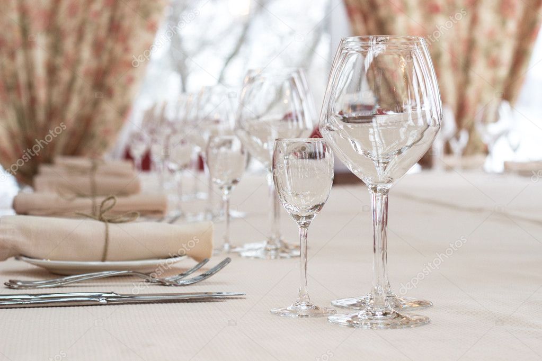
A grasp on the twine tied around napkin located at x=109, y=218 requires a jaw opening of about 62 millimeters.
Measured from the camera, the silverware located at x=114, y=273 is 959 millimeters away.
The real-world distance between the white plate located at x=101, y=265 and the silverware located at x=114, y=273 is approximately 32 millimeters.
Of the twine tied around napkin located at x=109, y=218 and the folded napkin located at x=87, y=204, the more distant from the viewpoint is the folded napkin.
